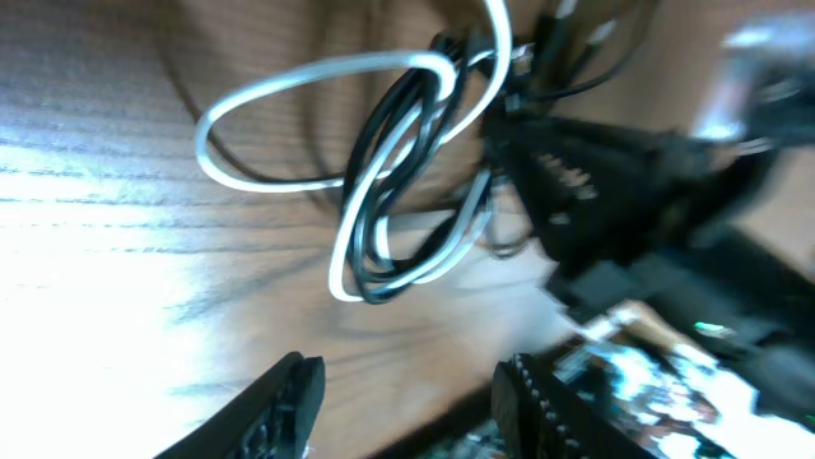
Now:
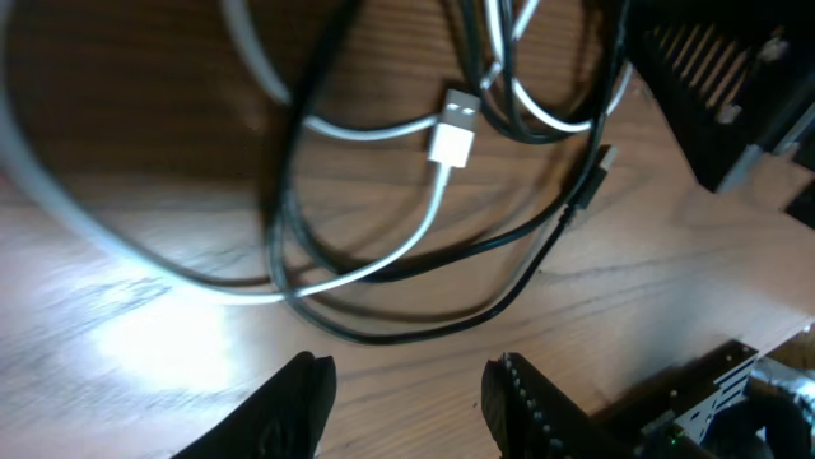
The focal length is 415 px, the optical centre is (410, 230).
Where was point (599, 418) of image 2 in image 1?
[479, 391]
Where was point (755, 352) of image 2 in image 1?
[591, 340]
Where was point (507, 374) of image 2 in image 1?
on the gripper
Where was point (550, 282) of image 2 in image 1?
[463, 294]
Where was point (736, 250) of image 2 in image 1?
hidden
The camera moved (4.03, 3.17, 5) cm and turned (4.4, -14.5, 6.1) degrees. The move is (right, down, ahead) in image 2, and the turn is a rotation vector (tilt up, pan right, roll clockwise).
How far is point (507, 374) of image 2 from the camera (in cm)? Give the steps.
In image 1: it moves with the camera, so can't triangulate
Estimated depth: about 8.7 cm
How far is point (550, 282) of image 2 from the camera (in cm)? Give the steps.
In image 1: (463, 294)
Lens distortion: small
With the camera's turn undone = (463, 294) rotated by (-4.4, 14.5, -6.1) degrees = (587, 320)
Parallax in y = 320 - 282 = 38 px
Pixels from centre = 320 - 230 = 90 px
Depth = (focal length * move down - pixels from centre * move ahead) / parallax = (415 * 3.17 - 90 * 5) / 38 = (1315.55 - 450) / 38 = 865.55 / 38 = 22.8 cm
